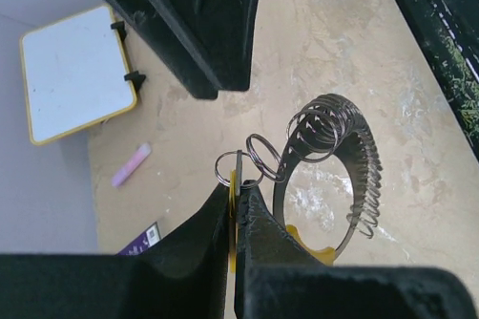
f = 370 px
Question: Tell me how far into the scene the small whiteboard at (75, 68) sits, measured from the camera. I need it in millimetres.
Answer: About 755 millimetres from the camera.

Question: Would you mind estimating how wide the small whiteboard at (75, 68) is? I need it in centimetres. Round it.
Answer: Around 21 centimetres across.

